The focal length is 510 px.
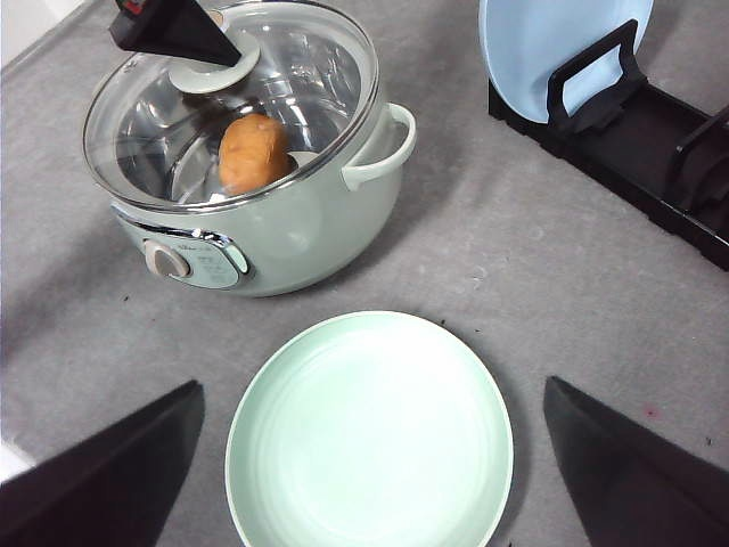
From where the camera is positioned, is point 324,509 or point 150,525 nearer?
point 150,525

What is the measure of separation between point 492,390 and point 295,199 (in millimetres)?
189

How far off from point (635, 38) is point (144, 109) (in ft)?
1.458

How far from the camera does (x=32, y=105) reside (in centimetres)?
68.9

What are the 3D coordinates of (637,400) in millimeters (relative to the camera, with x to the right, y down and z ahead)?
(184, 90, 363)

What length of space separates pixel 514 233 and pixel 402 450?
0.690 ft

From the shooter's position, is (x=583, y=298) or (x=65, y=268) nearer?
(x=583, y=298)

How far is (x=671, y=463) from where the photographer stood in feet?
0.279

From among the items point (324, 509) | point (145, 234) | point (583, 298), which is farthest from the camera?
point (583, 298)

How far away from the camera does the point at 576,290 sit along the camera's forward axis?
41.5cm

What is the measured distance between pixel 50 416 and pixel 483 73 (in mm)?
537

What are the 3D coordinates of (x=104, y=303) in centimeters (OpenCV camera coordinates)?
(-25.5, 3.0, 48.9)

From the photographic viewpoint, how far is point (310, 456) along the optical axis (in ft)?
1.227

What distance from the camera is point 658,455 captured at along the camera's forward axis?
0.088 m

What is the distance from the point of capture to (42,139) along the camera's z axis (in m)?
0.645

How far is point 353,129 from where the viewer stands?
36.0 cm

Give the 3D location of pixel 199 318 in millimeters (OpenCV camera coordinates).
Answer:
(-156, 42, 462)

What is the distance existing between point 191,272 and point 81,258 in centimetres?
20.4

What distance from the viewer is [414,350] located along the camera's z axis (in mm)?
396

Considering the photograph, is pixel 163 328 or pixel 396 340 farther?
pixel 163 328

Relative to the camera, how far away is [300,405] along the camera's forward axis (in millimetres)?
393

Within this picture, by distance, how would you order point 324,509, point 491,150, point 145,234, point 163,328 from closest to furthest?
1. point 324,509
2. point 145,234
3. point 163,328
4. point 491,150

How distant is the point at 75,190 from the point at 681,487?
0.644m
